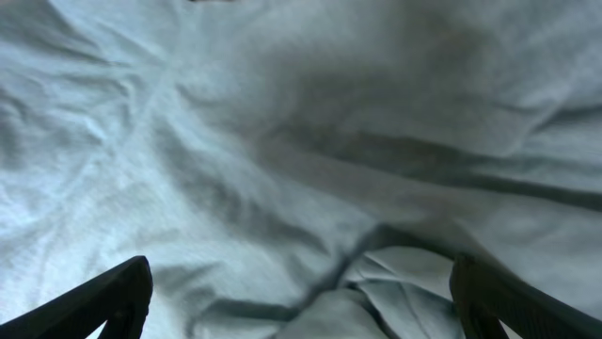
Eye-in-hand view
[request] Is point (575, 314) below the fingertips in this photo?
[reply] Yes.
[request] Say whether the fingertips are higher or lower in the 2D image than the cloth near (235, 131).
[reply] Lower.
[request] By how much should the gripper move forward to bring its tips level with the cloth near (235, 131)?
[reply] 9.5 cm.
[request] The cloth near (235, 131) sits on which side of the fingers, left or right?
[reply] Left.
